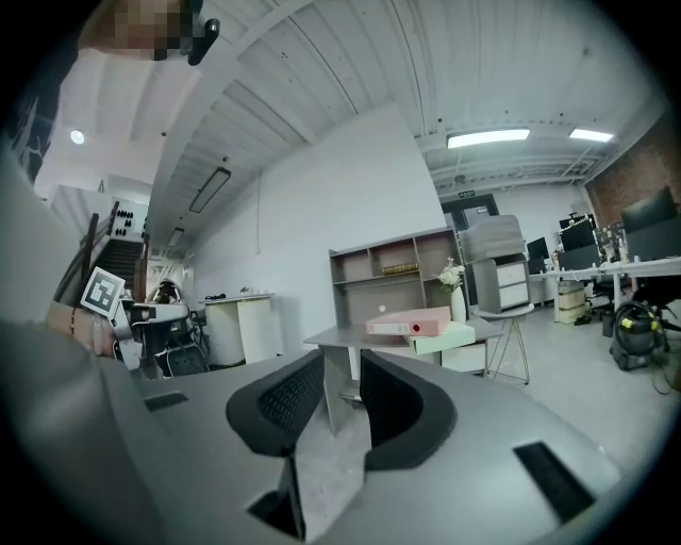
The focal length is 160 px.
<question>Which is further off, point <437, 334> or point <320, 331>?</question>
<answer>point <320, 331></answer>
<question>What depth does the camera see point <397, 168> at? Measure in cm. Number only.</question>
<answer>114</answer>
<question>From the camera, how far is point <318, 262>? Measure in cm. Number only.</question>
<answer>142</answer>
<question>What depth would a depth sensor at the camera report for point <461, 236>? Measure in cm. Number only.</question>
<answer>129</answer>
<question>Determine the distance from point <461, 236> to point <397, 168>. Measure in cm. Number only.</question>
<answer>85</answer>
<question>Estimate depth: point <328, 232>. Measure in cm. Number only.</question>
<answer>139</answer>
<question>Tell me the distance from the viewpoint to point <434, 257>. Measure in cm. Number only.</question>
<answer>99</answer>
